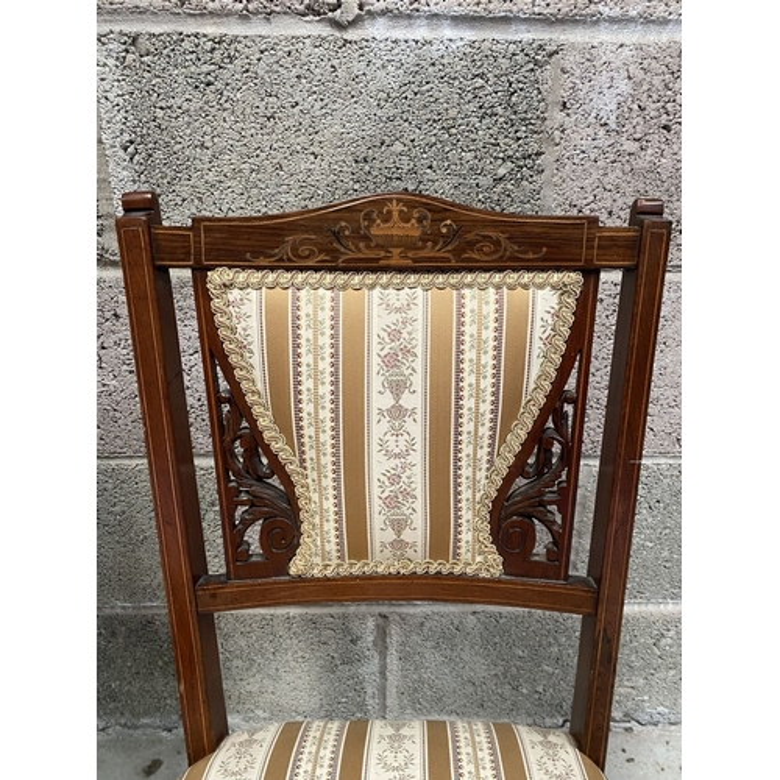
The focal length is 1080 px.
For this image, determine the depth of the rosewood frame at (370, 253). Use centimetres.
About 82.5 centimeters.
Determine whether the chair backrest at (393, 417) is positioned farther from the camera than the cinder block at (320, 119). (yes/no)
No.
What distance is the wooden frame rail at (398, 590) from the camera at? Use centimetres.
About 91.0 centimeters.
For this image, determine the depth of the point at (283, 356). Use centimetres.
About 84.1 centimeters.
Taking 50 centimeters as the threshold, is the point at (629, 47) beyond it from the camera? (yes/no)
Yes.
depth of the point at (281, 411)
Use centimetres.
About 85.8 centimeters.
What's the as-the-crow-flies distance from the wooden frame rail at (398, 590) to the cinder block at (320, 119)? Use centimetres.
About 44.2 centimeters.
